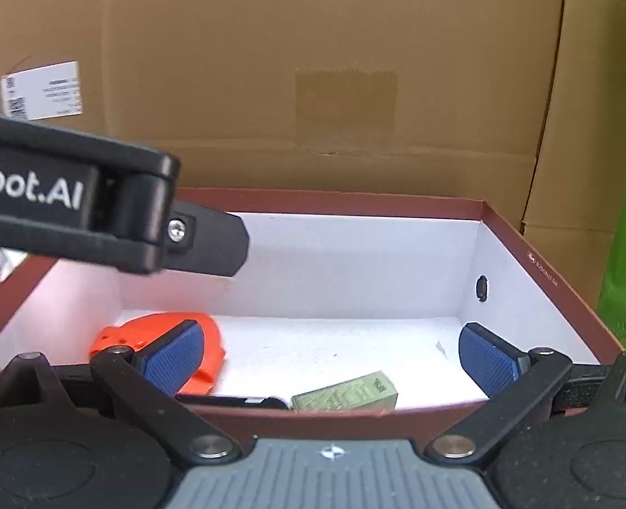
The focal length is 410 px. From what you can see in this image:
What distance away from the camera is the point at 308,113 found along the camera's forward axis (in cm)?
26.9

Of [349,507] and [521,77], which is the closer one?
[349,507]

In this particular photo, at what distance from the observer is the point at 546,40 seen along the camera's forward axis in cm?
24.1

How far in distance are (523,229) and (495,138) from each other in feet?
0.294

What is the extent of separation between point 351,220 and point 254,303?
99mm

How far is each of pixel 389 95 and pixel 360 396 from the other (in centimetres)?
19.6

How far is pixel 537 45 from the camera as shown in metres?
0.243

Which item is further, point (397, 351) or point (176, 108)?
point (397, 351)

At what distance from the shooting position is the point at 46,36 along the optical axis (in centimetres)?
22.4

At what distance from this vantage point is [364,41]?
0.802 ft

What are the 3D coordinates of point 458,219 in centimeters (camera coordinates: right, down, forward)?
(10.5, -2.5, 28.7)

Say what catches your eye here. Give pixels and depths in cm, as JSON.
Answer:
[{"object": "small olive green carton", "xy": [347, 393], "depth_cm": 23.2}]

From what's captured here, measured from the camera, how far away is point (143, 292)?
0.309 metres

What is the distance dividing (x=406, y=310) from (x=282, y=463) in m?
0.280

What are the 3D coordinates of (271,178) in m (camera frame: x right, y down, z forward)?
(-0.030, -0.054, 0.291)

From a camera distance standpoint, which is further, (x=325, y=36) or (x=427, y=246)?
(x=427, y=246)

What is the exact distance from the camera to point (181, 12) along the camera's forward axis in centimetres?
22.8

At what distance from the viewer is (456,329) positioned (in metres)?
0.315
